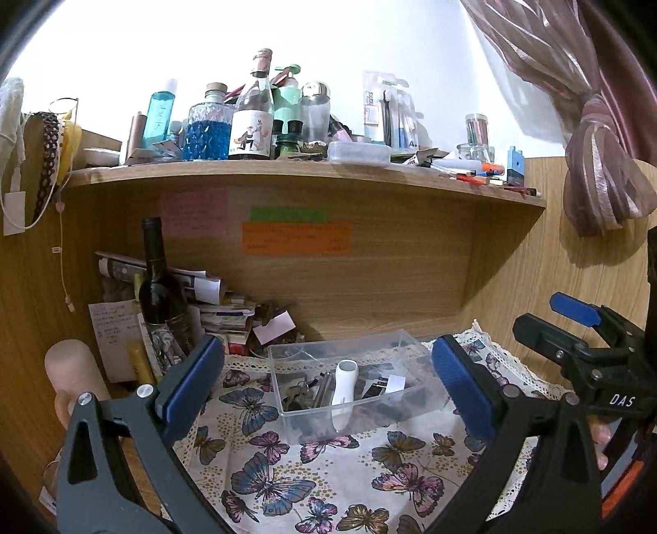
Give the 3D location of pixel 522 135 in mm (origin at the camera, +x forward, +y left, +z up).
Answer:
(383, -434, 291)

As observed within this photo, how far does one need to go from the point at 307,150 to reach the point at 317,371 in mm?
362

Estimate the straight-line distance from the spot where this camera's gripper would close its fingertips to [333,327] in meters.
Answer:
0.42

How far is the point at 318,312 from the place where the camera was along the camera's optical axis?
0.52m

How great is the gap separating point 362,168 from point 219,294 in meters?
0.27

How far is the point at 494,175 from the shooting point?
0.33 m

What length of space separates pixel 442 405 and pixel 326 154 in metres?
0.40

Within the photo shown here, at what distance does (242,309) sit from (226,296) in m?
0.07

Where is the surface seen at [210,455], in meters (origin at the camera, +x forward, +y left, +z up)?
(0.226, 0.151, -0.241)

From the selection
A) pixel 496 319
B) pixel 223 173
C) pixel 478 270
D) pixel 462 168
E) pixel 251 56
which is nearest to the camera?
pixel 223 173

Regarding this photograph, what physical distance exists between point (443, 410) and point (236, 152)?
0.47m

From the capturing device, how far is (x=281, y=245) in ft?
1.54

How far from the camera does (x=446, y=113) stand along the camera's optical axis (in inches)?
18.98

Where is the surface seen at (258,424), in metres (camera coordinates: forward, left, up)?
(0.297, 0.100, -0.225)

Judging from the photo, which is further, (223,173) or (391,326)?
(391,326)

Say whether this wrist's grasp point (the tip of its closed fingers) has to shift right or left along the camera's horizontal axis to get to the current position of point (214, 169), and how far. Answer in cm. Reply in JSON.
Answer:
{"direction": "left", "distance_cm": 11.5}

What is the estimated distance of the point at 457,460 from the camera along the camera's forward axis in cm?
22.7

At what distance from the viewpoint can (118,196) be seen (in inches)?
13.51

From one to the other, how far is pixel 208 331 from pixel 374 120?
464mm

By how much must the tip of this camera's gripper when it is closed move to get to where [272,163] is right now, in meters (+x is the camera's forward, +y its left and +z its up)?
(0.103, 0.057, 0.136)

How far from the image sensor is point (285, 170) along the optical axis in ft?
0.78

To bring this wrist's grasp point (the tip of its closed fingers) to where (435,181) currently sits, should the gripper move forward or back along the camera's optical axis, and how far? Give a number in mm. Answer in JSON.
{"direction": "forward", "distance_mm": 142}

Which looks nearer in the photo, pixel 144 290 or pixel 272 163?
pixel 272 163

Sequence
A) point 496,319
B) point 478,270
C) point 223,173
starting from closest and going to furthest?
point 223,173 < point 496,319 < point 478,270

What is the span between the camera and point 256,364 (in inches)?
15.67

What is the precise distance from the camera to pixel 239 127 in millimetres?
244

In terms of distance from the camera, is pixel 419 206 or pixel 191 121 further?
pixel 419 206
